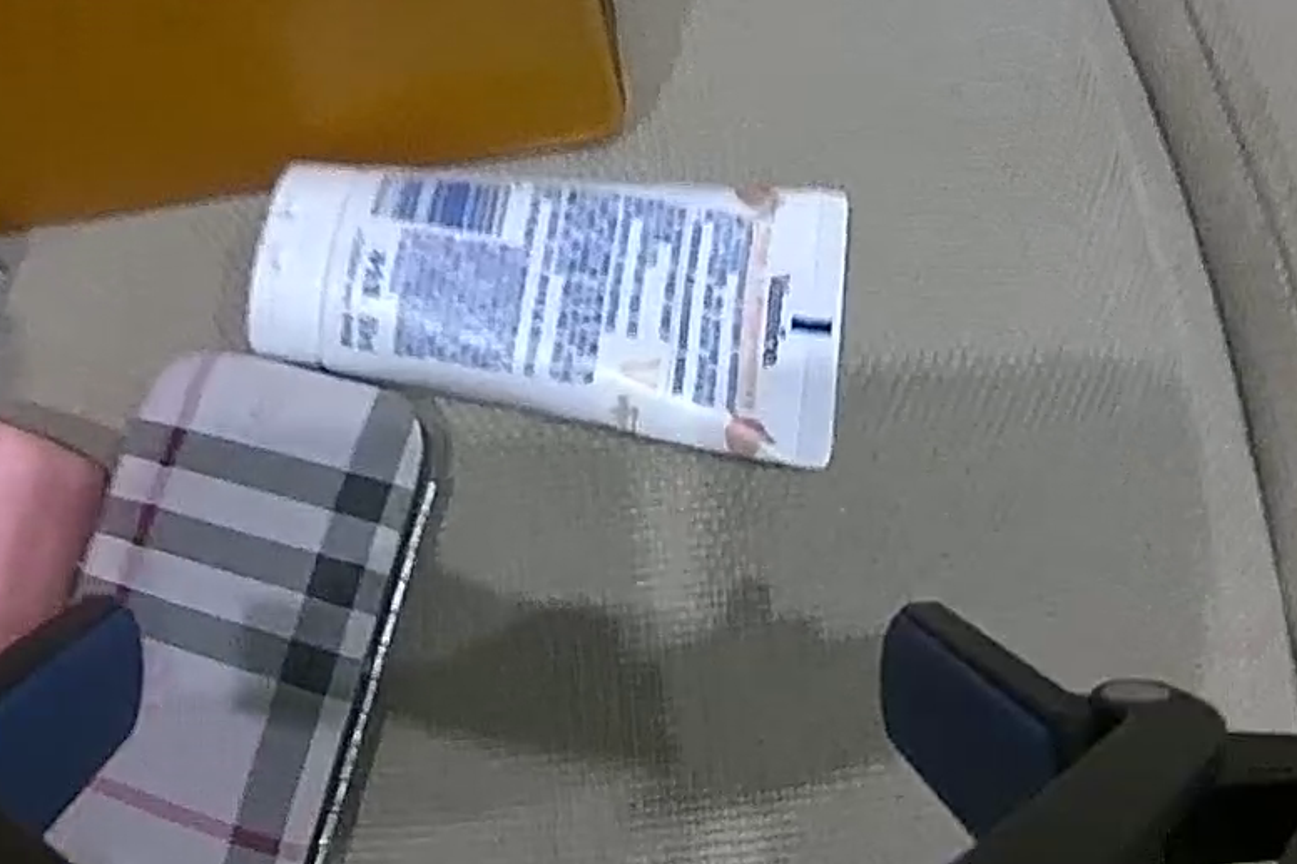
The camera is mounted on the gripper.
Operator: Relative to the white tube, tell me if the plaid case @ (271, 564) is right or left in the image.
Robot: Left
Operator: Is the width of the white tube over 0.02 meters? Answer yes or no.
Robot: Yes
